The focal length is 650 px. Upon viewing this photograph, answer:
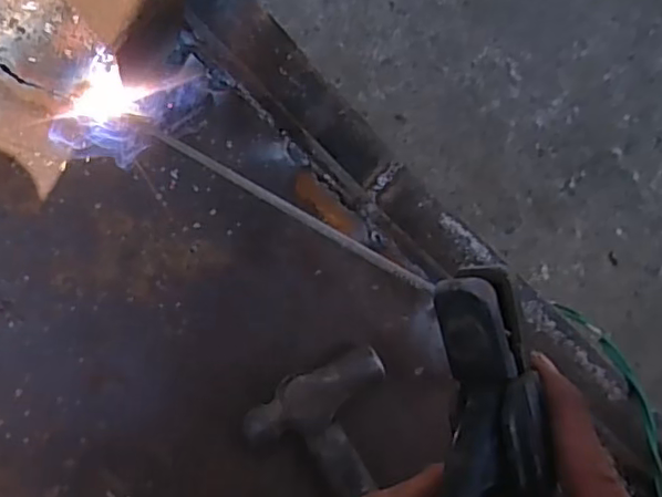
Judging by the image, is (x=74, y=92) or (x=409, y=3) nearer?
(x=74, y=92)

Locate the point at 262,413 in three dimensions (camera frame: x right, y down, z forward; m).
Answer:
(-0.041, 0.097, 0.377)

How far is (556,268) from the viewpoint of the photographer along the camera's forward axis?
189.2 cm

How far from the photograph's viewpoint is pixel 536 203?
6.207 feet

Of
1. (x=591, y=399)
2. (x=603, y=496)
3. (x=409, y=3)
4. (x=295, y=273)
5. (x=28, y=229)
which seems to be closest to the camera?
(x=603, y=496)

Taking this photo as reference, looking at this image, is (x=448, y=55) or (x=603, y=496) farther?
(x=448, y=55)

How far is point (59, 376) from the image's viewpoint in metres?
0.36

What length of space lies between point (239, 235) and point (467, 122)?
153.1 cm

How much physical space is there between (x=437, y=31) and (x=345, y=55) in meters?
0.29

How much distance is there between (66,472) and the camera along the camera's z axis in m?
0.36

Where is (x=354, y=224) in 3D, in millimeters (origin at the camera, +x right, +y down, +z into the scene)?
(14, -15, 416)

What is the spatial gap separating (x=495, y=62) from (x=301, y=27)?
0.57 metres

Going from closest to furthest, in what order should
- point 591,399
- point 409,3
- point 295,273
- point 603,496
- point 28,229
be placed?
point 603,496 < point 28,229 < point 295,273 < point 591,399 < point 409,3

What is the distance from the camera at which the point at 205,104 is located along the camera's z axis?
38.8 cm

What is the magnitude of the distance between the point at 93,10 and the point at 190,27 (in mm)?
137

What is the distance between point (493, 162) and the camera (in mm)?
1846

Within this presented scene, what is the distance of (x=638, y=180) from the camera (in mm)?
2087

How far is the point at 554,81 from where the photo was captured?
1.94 m

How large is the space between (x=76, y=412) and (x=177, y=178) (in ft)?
0.50

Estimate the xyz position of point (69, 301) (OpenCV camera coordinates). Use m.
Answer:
(-0.155, 0.031, 0.367)

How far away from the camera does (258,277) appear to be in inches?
15.63

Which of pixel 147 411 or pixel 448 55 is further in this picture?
pixel 448 55

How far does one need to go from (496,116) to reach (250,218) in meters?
1.58
